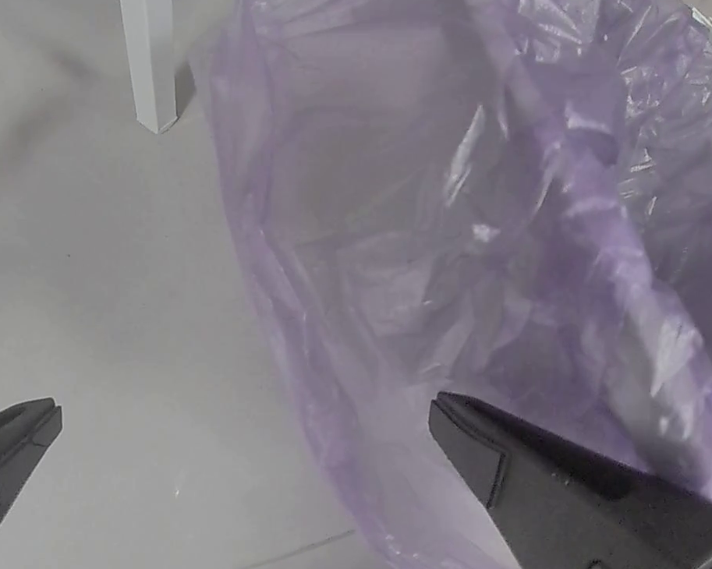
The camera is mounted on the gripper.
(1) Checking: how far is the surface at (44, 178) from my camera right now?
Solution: Roughly 243 mm.
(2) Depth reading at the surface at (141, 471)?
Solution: Roughly 222 mm.
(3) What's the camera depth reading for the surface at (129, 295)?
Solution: Roughly 248 mm.
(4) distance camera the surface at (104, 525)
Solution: Roughly 204 mm.
